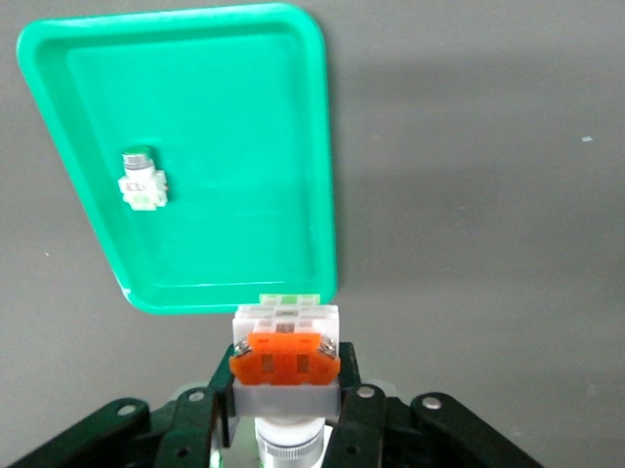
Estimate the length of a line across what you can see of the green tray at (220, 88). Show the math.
Actual size: about 26.5 cm
Edge pixels: (67, 170), (329, 151)
Size in pixels = sqrt((329 - 67)^2 + (170 - 151)^2) = 263 px
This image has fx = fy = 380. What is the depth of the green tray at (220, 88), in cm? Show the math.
Depth = focal length * actual size / size in pixels = 380 * 26.5 / 263 = 38.3 cm
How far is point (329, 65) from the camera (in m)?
0.349
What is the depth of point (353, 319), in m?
0.523
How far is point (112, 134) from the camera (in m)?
0.388
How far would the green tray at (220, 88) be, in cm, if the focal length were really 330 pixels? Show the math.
Depth = focal length * actual size / size in pixels = 330 * 26.5 / 263 = 33.3 cm
